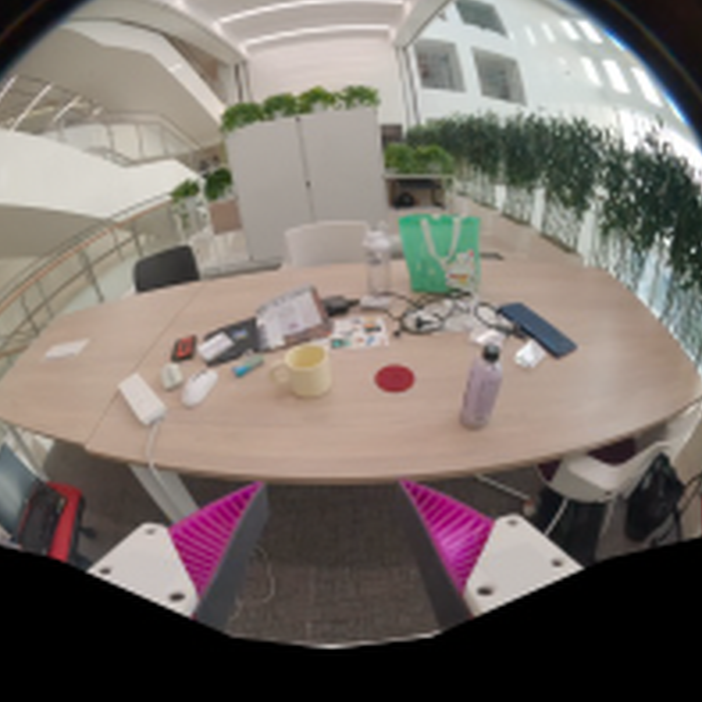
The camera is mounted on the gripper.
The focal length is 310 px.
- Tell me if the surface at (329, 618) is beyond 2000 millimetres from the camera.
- no
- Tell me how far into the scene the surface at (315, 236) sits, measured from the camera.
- approximately 1405 millimetres
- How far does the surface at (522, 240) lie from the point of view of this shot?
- approximately 3235 millimetres
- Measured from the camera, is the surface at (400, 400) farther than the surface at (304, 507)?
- no
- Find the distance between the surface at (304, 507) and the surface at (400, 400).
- approximately 1160 millimetres
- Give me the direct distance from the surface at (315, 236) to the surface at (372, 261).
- approximately 559 millimetres
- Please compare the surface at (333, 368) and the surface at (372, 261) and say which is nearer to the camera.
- the surface at (333, 368)
